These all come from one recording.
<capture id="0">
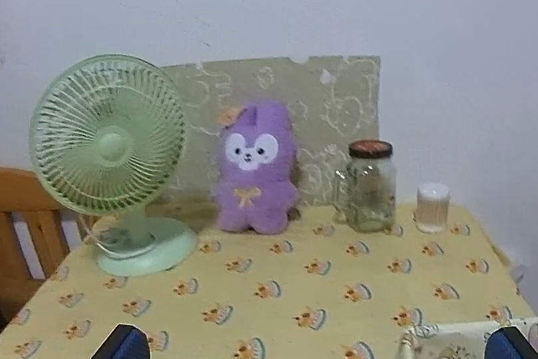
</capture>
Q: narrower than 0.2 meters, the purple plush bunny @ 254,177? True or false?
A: True.
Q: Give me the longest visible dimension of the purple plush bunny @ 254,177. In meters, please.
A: 0.223
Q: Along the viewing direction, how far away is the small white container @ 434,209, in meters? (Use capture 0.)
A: 0.660
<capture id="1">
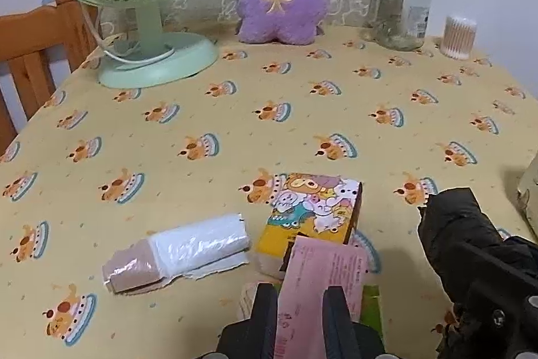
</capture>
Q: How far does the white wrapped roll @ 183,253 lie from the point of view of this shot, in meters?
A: 0.197
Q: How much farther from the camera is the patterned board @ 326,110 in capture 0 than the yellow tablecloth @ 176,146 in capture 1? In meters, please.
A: 0.420
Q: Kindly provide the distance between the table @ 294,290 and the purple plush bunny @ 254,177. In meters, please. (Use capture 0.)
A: 0.212
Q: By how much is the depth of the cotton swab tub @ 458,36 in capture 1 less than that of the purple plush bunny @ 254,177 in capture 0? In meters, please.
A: 0.163
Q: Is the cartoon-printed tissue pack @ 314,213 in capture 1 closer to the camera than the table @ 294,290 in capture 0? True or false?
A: True.
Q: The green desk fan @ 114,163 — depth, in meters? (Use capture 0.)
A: 0.462
